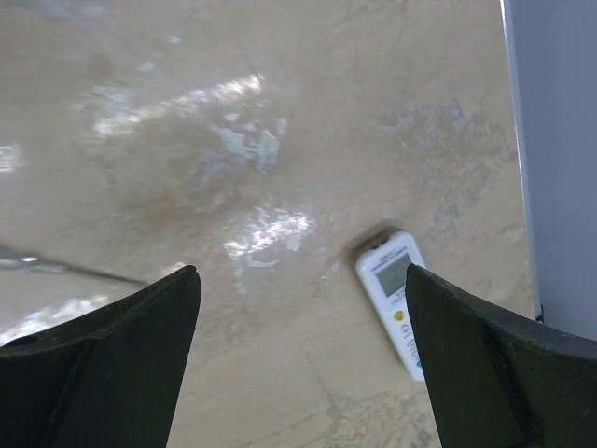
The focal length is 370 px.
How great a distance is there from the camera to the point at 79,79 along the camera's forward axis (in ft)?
0.657

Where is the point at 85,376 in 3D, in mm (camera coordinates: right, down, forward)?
(-44, 29, 72)

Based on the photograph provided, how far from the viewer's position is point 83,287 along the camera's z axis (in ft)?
0.741

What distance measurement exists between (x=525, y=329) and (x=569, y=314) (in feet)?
1.193

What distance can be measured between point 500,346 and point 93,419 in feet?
0.283

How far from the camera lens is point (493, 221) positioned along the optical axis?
32.2 centimetres

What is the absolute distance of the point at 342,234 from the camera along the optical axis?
0.276 metres

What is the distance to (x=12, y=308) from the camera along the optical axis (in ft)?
0.709

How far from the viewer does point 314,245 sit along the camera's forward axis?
0.270 metres

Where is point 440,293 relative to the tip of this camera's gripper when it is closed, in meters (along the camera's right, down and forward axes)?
(0.042, 0.001, -0.038)

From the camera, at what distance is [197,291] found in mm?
144

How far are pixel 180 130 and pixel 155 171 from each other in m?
0.029

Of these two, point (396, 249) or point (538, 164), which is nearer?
point (396, 249)

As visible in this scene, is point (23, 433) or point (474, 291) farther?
point (474, 291)

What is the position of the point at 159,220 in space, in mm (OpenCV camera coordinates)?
(-92, -6, 231)

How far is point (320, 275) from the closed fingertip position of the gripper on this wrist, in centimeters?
13.0

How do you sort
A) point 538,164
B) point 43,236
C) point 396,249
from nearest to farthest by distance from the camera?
point 43,236, point 396,249, point 538,164

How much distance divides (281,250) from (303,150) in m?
0.072

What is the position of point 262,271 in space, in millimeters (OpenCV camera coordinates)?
(-31, 29, 262)

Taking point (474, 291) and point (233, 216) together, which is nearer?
point (233, 216)

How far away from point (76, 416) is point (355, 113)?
23.5 centimetres

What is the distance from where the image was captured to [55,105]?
20.0 cm

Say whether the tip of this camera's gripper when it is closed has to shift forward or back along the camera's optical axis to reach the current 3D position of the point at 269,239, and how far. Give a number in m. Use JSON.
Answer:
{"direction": "forward", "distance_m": 0.108}

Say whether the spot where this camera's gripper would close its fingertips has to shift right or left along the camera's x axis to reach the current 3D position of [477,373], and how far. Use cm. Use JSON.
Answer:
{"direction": "right", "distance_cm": 4.2}

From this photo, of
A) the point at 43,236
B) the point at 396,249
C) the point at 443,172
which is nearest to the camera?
the point at 43,236

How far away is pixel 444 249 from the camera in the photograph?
311 millimetres

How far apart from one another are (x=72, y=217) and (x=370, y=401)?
0.276 meters
